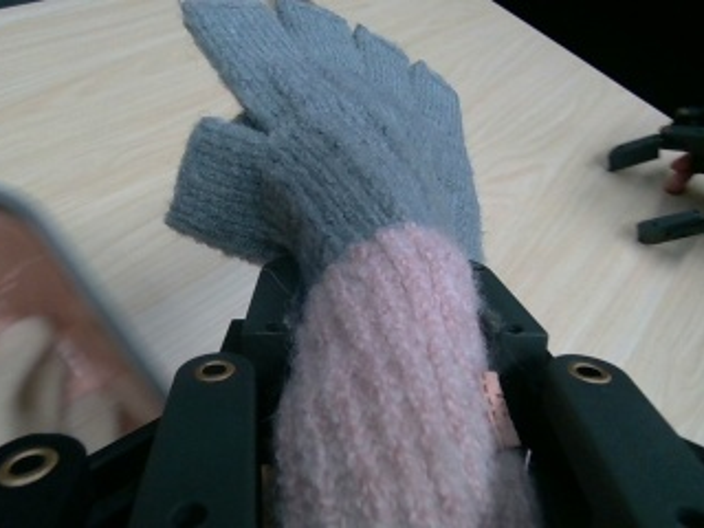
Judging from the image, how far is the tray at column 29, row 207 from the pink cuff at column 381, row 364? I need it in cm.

15.4 cm

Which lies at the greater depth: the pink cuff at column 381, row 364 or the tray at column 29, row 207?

the tray

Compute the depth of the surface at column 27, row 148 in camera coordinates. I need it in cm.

28.3 cm

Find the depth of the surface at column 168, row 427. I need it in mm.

59 mm

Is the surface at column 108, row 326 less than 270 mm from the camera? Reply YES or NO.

YES

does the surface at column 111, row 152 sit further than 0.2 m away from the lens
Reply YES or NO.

YES

